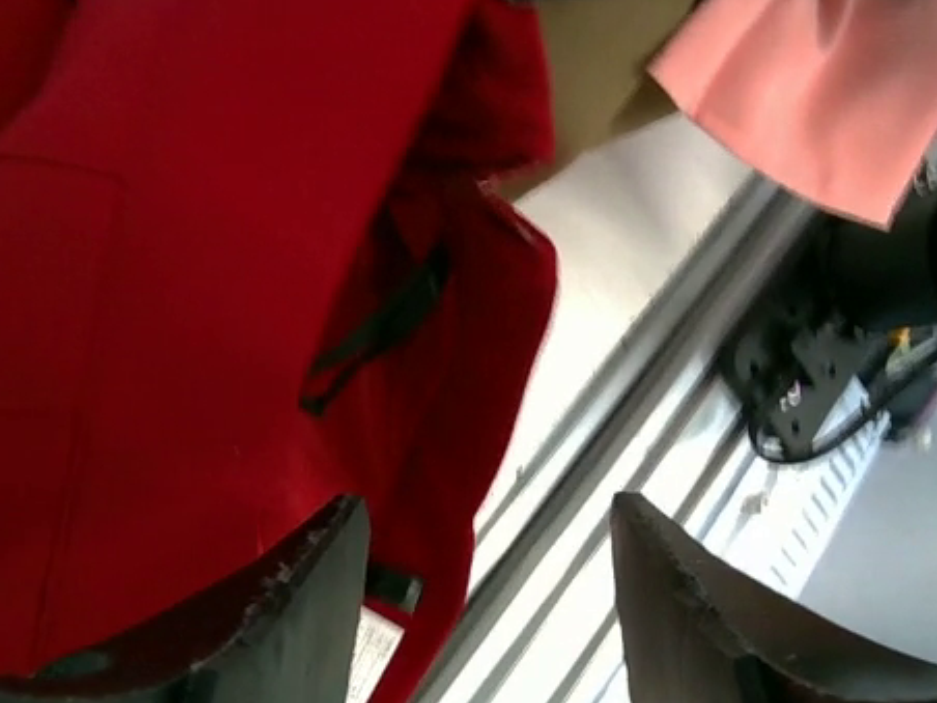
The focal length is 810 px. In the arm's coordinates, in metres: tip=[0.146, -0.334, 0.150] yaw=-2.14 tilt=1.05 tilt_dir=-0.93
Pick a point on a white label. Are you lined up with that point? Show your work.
White label: at (376, 635)
Spot straight below the gripper: (270, 497)
Error right in the picture ≈ 0.030 m
Error up in the picture ≈ -0.046 m
Picture right, in the arm's axes = (cos(yaw), sin(yaw)) = (cos(-2.14), sin(-2.14)) = (-0.539, -0.842)
Picture up, in the arm's axes = (-sin(yaw), cos(yaw)) = (0.842, -0.539)
Move = error right · picture right + error up · picture up = 0.030 · (-0.539, -0.842) + (-0.046) · (0.842, -0.539) = (-0.055, 0.000) m
Target = tip + move = (0.146, -0.334) + (-0.055, 0.000) = (0.091, -0.334) m
Distance to move = √((-0.055)² + 0.000²) = 0.055 m
Lined up (within 0.02 m)? 0.055 ≥ 0.02, so no
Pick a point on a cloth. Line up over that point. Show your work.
Cloth: at (828, 81)
Spot straight below the gripper: (270, 497)
Error right in the picture ≈ 0.140 m
Error up in the picture ≈ 0.129 m
Picture right, in the arm's axes = (cos(yaw), sin(yaw)) = (cos(-2.14), sin(-2.14)) = (-0.539, -0.842)
Picture up, in the arm's axes = (-sin(yaw), cos(yaw)) = (0.842, -0.539)
Move = error right · picture right + error up · picture up = 0.140 · (-0.539, -0.842) + 0.129 · (0.842, -0.539) = (0.033, -0.187) m
Target = tip + move = (0.146, -0.334) + (0.033, -0.187) = (0.179, -0.521) m
Distance to move = √(0.033² + (-0.187)²) = 0.190 m
Lined up before moving (within 0.02 m)? 0.190 ≥ 0.02, so no
